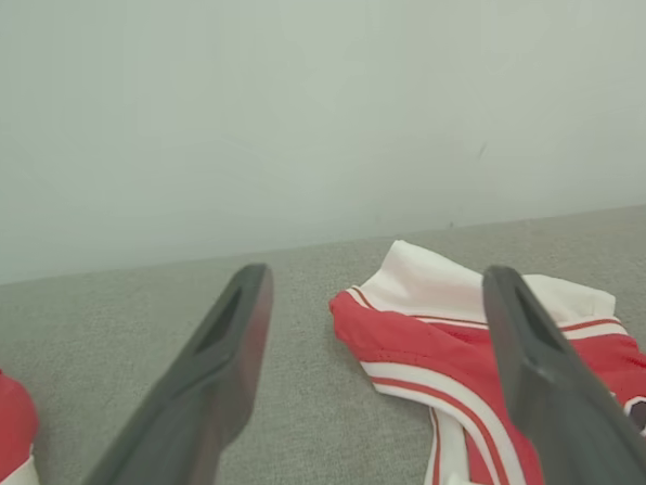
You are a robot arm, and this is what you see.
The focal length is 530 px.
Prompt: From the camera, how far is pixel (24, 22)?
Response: about 46.9 cm

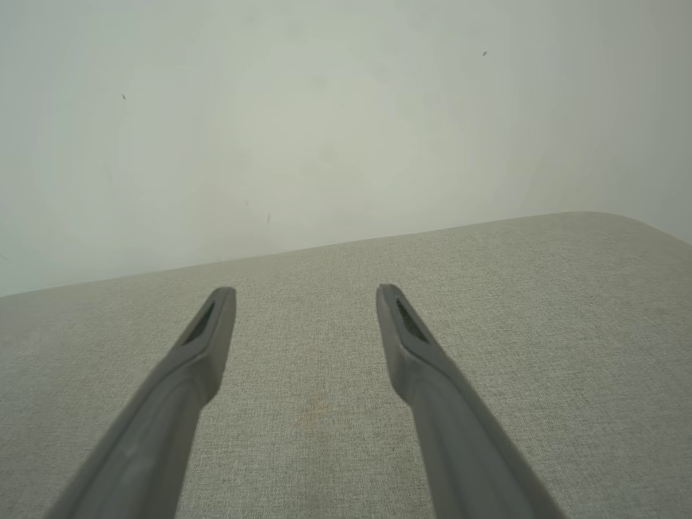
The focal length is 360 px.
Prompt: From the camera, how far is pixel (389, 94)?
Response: about 57.8 cm

